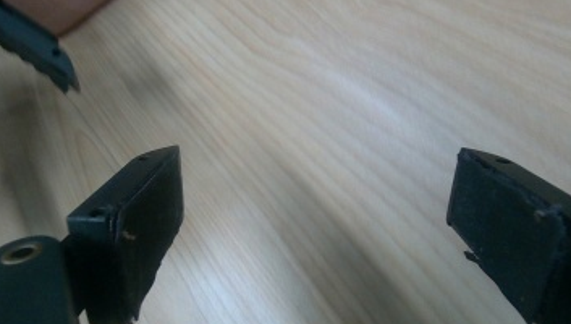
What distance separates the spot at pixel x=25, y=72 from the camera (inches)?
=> 10 in
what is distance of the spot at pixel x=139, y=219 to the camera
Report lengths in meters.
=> 0.07 m
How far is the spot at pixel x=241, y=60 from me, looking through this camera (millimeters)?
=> 198 mm
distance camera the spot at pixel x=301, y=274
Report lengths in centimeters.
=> 14 cm
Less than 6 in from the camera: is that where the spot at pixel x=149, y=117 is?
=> no
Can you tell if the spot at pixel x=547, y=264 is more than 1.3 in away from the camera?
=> yes
